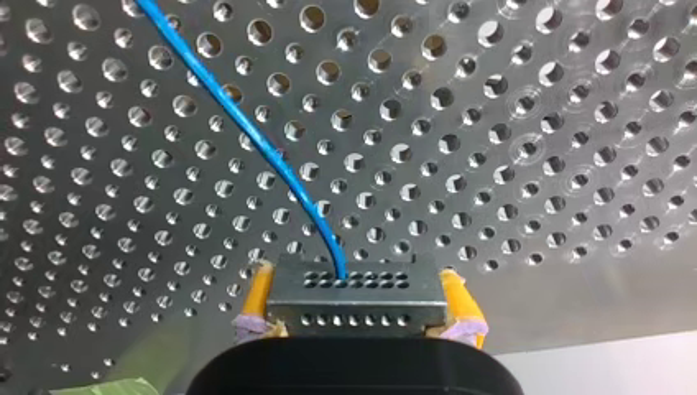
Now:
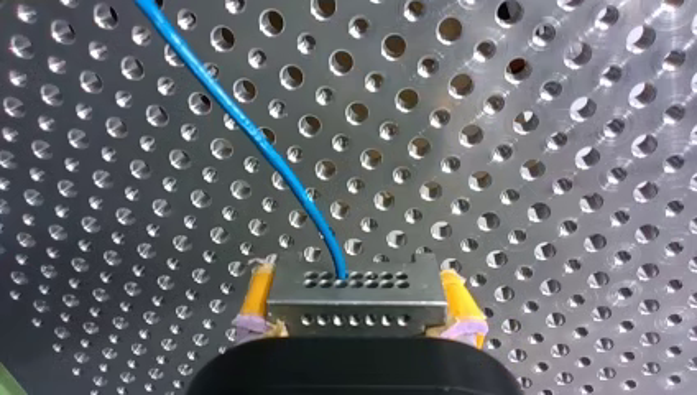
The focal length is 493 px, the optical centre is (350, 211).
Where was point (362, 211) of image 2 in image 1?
[235, 47]
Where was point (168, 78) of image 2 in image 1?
out of view
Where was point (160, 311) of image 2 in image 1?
[15, 185]
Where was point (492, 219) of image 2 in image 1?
[385, 59]
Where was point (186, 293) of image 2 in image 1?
[41, 160]
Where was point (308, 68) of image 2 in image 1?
out of view
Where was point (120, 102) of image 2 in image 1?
out of view
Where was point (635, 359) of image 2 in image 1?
[539, 228]
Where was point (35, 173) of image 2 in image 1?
out of view
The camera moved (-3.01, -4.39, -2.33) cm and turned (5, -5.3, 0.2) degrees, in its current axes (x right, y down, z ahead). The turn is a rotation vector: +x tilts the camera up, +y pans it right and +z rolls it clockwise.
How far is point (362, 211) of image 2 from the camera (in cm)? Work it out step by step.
In image 1: (235, 47)
Lens distortion: small
Without the rotation = (235, 47) rotated by (-5, 5.3, -0.2) degrees = (284, 96)
Shift in y = 96 − 211 = -115 px
Pixels from centre = 96 − 211 = -115 px
Depth = (focal length × move down − pixels from centre × move ahead) / shift = (493 × (-4.39) − (-115) × (-2.33)) / (-115) = (-2164.27 − 267.95) / (-115) = -2432.22 / (-115) = 21.1 cm
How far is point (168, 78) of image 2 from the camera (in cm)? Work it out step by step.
In image 1: out of view, so can't triangulate
Depth ≈ 19.4 cm
